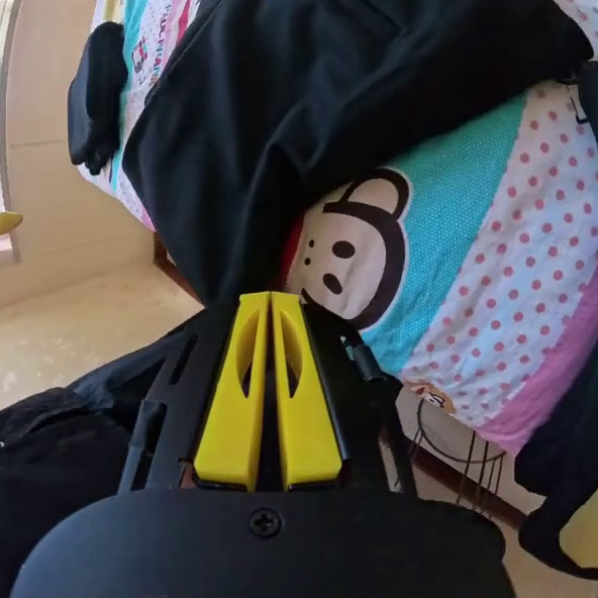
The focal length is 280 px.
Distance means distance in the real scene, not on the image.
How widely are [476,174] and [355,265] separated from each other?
0.394 ft

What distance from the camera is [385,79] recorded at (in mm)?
153

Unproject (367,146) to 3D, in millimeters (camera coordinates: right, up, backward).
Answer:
(52, 110, -188)

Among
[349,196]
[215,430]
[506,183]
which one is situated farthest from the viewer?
[349,196]

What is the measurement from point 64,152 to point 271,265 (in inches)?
47.85

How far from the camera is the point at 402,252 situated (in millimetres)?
215

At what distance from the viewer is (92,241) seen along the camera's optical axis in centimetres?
119.4

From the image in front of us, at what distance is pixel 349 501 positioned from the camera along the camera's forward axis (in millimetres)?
48

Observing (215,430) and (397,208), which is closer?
(215,430)

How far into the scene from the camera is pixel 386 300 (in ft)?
0.76

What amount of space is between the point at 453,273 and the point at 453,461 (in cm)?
97.1

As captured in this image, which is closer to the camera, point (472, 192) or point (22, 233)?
point (472, 192)

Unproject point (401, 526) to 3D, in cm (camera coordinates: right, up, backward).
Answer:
(2.2, -4.4, -4.3)

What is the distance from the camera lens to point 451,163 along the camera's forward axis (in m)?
0.18

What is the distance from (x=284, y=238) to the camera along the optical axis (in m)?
0.27

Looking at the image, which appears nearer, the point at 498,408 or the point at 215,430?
the point at 215,430

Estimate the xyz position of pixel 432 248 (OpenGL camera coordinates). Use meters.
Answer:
(0.102, 0.038, -0.202)

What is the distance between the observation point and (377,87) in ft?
0.52

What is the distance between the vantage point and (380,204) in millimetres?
214

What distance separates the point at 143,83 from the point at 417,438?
1226 millimetres

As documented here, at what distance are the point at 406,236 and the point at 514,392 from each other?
0.509 ft

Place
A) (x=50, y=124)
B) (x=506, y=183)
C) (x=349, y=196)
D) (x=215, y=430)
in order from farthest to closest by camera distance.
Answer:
(x=50, y=124) → (x=349, y=196) → (x=506, y=183) → (x=215, y=430)

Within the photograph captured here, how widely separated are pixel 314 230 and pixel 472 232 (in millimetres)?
131
